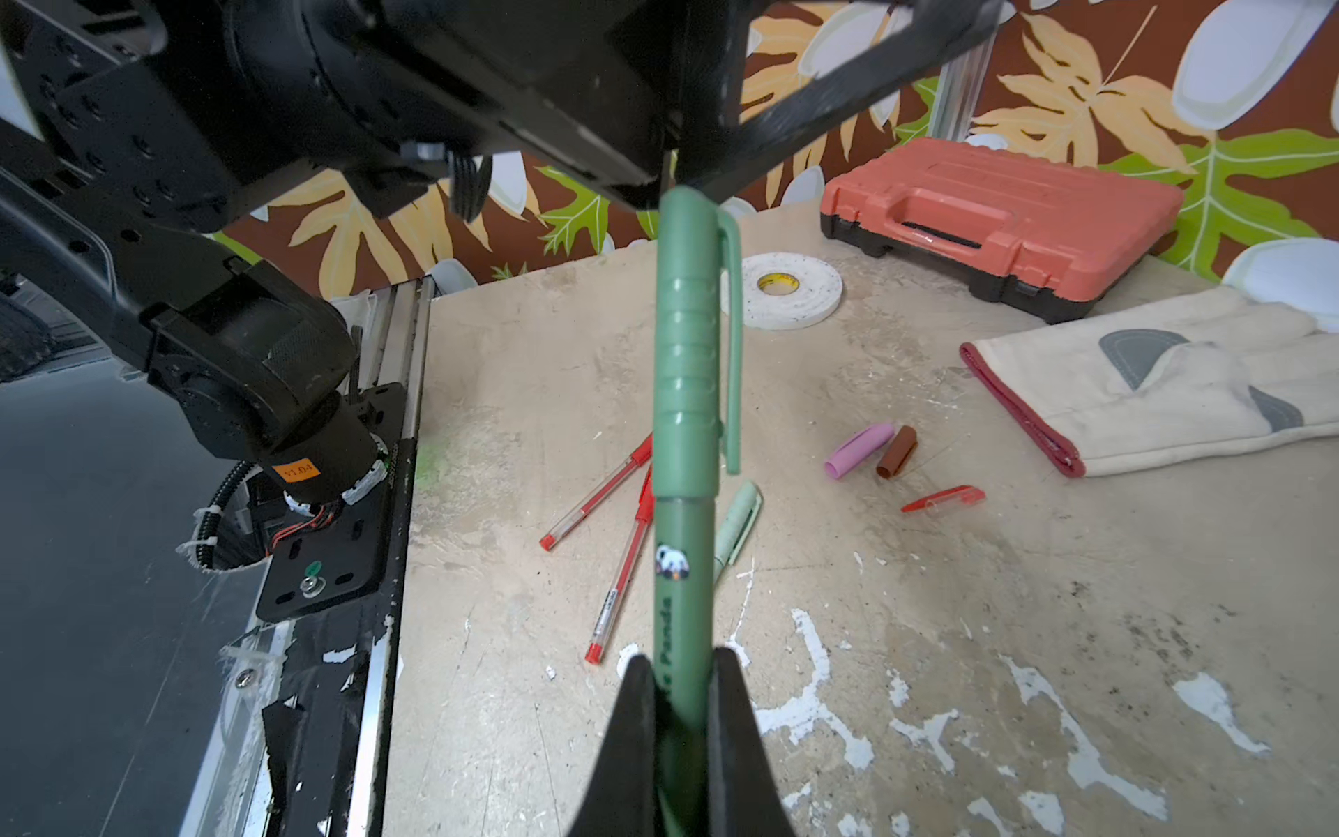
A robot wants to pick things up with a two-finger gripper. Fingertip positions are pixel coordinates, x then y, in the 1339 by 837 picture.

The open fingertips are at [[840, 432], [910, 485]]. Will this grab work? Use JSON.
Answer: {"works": true}

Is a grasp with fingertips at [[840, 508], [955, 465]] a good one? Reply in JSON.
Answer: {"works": false, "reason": "misses"}

